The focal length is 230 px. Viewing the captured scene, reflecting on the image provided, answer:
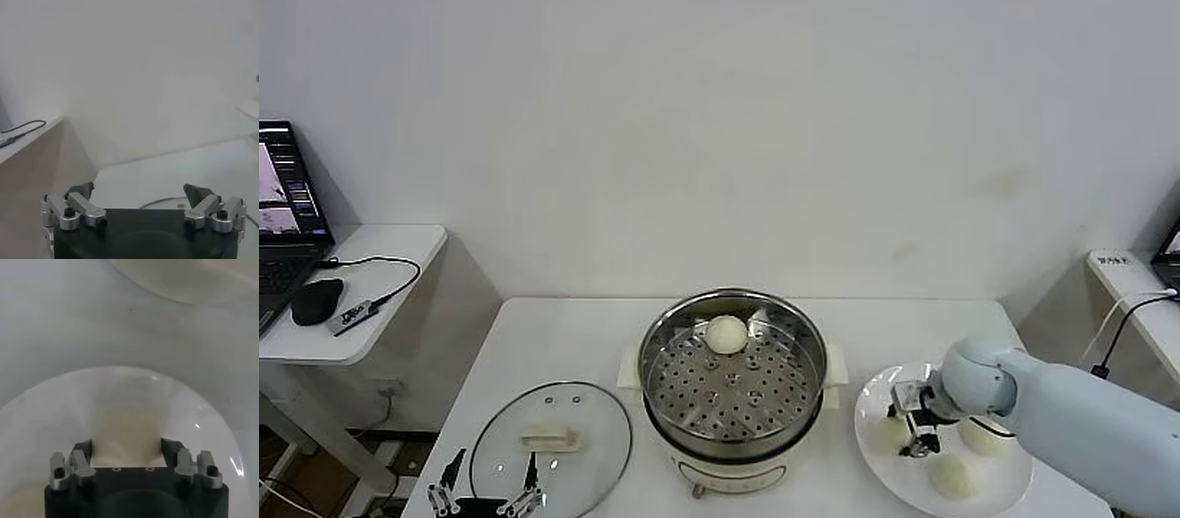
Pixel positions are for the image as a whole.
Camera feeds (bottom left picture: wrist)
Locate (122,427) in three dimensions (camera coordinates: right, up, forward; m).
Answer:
(-0.007, -0.042, 0.254)

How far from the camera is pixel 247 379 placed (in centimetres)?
29.9

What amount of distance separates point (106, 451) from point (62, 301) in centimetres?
16.1

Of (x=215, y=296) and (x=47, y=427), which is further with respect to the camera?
(x=215, y=296)

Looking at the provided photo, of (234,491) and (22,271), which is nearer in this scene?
(22,271)

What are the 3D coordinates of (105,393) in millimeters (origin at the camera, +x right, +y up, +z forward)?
(-24, -5, 224)

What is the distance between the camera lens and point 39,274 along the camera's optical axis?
0.730ft

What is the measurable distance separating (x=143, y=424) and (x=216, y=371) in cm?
11.0

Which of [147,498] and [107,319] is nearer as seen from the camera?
[147,498]

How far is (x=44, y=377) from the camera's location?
226mm

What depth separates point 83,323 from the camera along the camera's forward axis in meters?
0.236

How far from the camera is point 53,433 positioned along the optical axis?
219mm

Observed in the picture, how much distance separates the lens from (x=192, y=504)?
13.4 centimetres

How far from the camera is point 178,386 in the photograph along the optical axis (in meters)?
0.238

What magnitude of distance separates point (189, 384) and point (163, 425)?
0.191 ft

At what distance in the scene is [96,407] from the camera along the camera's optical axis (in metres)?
0.231

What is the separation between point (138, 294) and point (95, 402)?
126 mm
